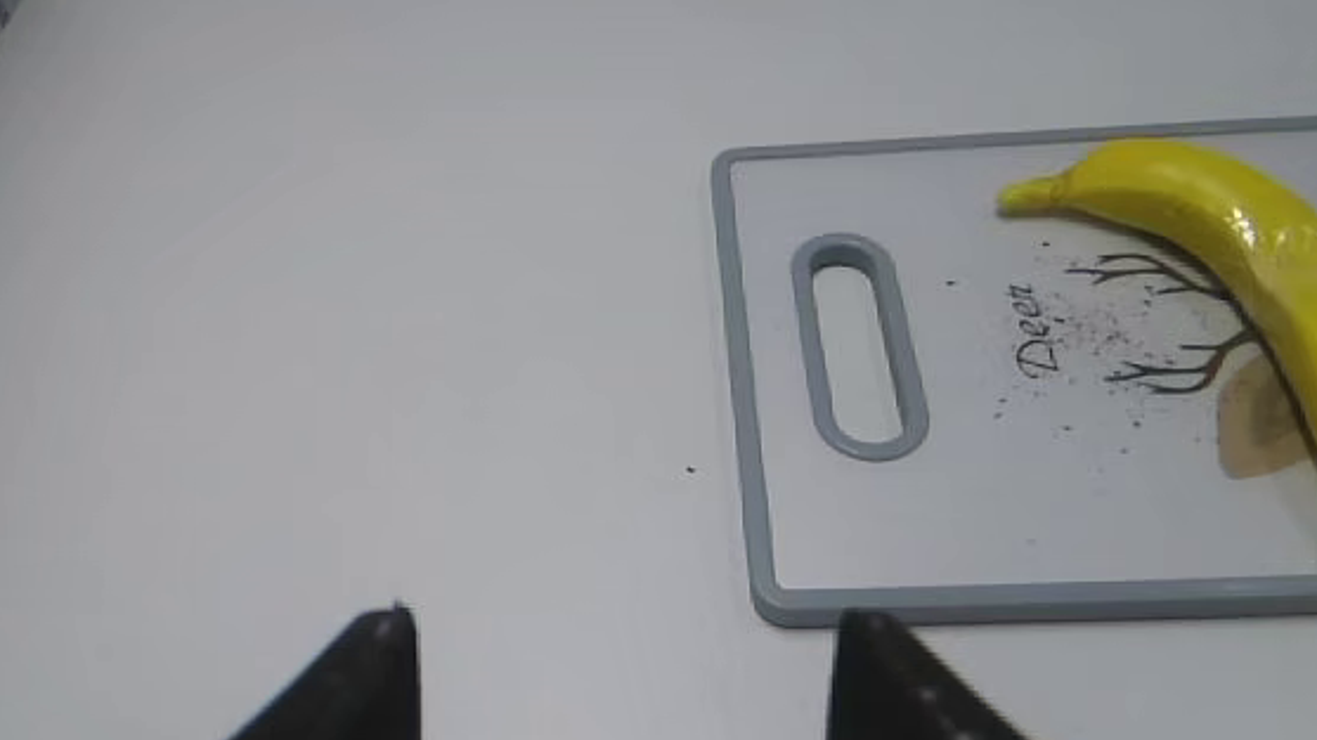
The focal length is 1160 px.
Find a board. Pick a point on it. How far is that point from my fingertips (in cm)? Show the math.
Where the fingertips would meet: pixel (624, 705), depth ≈ 12.0 cm
Board: pixel (1022, 521), depth ≈ 38.3 cm
Ahead = object depth - fingertip depth = 38.3 - 12.0 = 26.3 cm
Right of the fingertips ≈ 13.6 cm
Down from the fingertips ≈ 1.0 cm
Straight-line distance = √(ahead² + right² + down²) = √(26.3² + 13.6² + 1.0²) = 29.6 cm
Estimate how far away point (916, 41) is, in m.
0.558
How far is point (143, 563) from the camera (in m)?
0.401
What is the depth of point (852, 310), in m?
0.449
